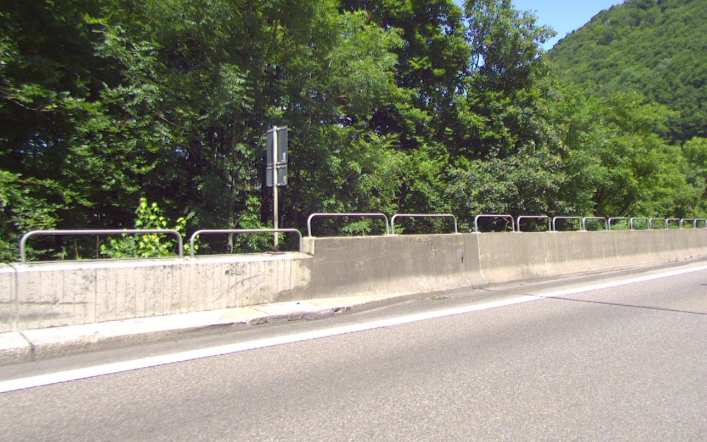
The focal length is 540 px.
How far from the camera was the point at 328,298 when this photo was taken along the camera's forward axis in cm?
898

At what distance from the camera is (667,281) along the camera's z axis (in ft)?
44.0

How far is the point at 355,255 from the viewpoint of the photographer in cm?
974

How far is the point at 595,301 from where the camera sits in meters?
10.0

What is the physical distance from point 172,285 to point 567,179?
23689 mm

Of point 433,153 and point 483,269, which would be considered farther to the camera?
point 433,153

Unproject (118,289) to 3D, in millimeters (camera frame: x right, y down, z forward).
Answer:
(-3009, 842, 6860)

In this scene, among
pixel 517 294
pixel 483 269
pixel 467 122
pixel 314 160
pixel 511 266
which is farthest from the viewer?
pixel 467 122

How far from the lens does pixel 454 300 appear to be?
10.3 m

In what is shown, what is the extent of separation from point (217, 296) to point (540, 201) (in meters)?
17.3

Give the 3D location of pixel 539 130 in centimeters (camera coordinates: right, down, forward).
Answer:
(805, -377, 2387)

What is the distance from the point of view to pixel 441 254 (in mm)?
11416

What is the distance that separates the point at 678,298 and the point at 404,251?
5.11 m

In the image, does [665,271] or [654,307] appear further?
[665,271]

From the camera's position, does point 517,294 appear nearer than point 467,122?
Yes

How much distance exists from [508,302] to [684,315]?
8.83ft

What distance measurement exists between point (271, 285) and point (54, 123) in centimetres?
745

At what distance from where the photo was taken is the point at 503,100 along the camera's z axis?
24.9 metres

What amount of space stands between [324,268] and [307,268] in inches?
14.7

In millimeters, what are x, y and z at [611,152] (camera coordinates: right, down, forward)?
(14176, -3648, 30569)

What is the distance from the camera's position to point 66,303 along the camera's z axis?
6453 mm

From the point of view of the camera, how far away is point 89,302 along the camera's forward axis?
21.8ft

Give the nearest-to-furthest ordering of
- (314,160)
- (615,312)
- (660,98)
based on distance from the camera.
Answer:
1. (615,312)
2. (314,160)
3. (660,98)
